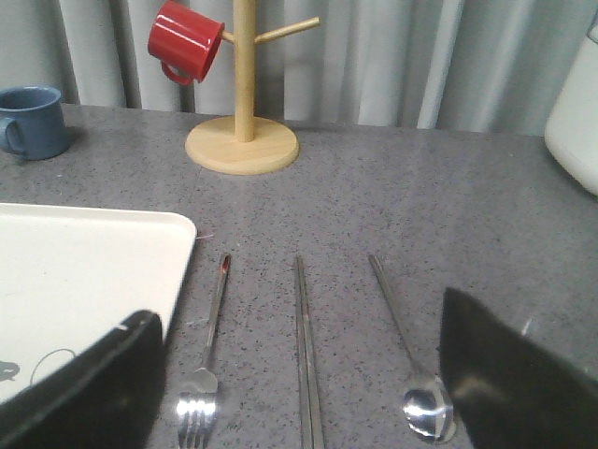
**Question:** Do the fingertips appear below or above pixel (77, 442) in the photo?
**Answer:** Above.

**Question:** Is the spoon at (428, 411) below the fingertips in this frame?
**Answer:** Yes.

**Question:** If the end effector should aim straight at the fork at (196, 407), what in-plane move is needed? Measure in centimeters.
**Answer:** Left by 7.1 centimetres; down by 15.9 centimetres.

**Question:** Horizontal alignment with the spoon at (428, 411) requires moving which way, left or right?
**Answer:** Right.

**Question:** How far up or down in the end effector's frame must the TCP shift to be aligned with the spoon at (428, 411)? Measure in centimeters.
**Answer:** Down by 17.0 centimetres.

